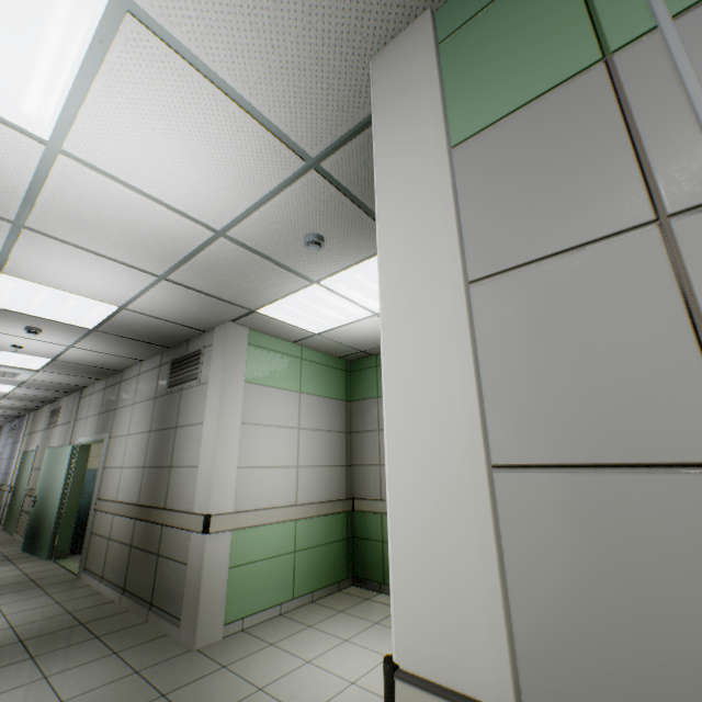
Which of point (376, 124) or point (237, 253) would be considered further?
point (237, 253)

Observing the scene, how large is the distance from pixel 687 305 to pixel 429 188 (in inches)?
29.6

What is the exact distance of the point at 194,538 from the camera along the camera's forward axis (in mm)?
3654

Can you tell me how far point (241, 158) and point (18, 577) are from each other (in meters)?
7.38

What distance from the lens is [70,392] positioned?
814 centimetres

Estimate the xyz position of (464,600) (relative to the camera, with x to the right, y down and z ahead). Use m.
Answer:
(0.26, 0.57, 0.80)

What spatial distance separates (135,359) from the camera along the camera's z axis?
574 centimetres

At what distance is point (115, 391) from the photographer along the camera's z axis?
640cm

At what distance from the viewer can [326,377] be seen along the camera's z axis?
544cm

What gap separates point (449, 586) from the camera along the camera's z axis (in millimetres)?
827

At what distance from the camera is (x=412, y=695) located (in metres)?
0.80

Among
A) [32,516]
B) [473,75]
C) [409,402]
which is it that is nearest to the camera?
[409,402]

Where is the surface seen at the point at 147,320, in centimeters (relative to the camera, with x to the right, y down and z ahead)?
(-245, -36, 422)

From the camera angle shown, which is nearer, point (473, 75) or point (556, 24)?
point (556, 24)

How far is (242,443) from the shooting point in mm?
4105

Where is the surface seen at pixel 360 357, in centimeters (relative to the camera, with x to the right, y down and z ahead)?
(15, 10, 573)

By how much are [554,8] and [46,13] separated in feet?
6.00

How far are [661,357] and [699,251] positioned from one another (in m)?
0.22

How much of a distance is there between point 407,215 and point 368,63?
2.91 ft

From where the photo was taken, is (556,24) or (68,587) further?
(68,587)

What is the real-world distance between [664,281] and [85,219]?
125 inches

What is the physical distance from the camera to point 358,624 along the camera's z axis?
3734mm

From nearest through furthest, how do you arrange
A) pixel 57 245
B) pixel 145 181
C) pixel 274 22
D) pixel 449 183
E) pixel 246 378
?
pixel 449 183, pixel 274 22, pixel 145 181, pixel 57 245, pixel 246 378
